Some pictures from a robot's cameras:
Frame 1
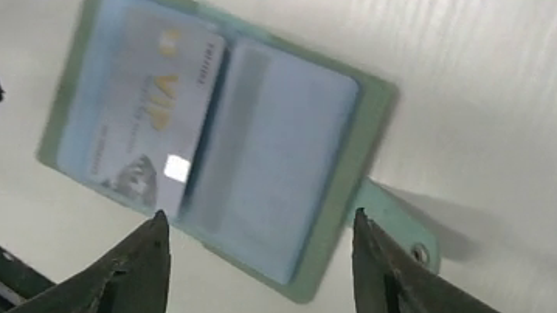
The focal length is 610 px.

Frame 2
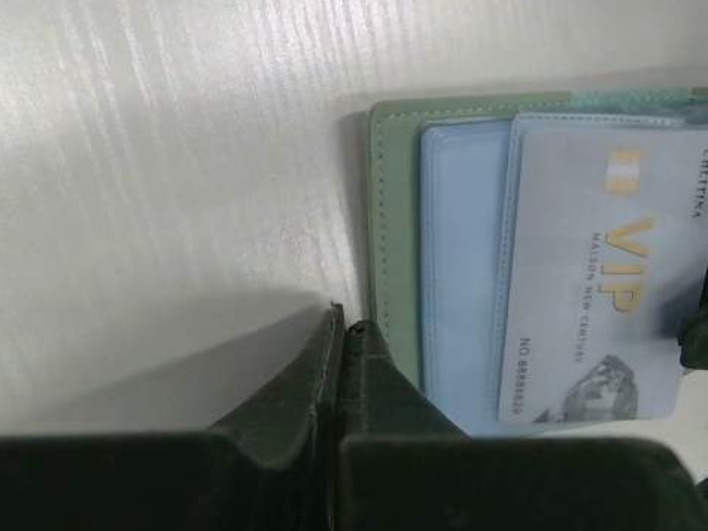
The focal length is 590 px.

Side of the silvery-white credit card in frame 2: right.
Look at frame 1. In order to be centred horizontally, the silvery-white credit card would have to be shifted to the right.
